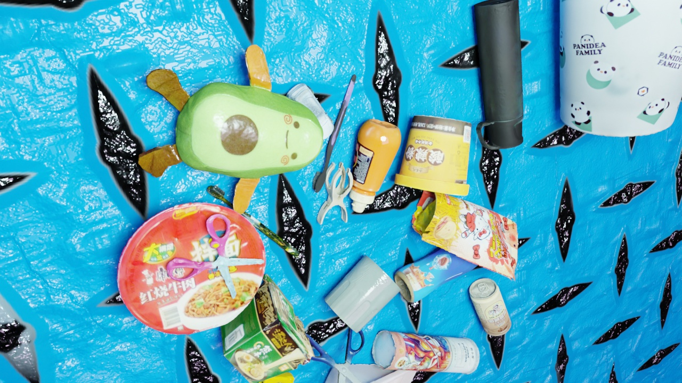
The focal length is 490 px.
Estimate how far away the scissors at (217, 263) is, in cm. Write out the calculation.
Edges: (228, 218), (172, 279)
True size across the line of sight ≈ 11.0 cm
Size in pixels = √((228 - 172)² + (279 - 218)²) = 83 px
Depth = focal length × true size / size in pixels = 490 × 11.0 / 83 = 64.9 cm
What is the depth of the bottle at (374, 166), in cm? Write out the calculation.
Edges: (383, 121), (360, 213)
True size across the line of sight ≈ 14.9 cm
Size in pixels = √((383 - 360)² + (213 - 121)²) = 95 px
Depth = focal length × true size / size in pixels = 490 × 14.9 / 95 = 76.9 cm
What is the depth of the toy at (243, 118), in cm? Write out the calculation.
Edges: (139, 155), (317, 155)
True size across the line of sight ≈ 23.3 cm
Size in pixels = 317 - 139 = 178 px
Depth = focal length × true size / size in pixels = 490 × 23.3 / 178 = 64.1 cm
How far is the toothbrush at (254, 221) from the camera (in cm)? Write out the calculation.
Edges: (208, 186), (299, 255)
True size across the line of sight ≈ 16.9 cm
Size in pixels = √((299 - 208)² + (255 - 186)²) = 114 px
Depth = focal length × true size / size in pixels = 490 × 16.9 / 114 = 72.6 cm
